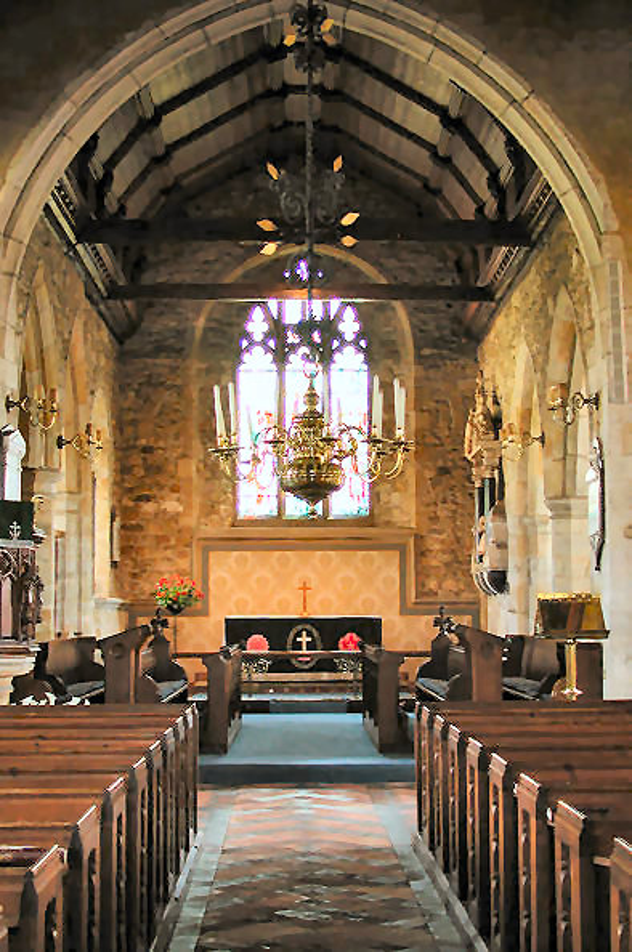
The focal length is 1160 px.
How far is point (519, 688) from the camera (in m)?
8.984
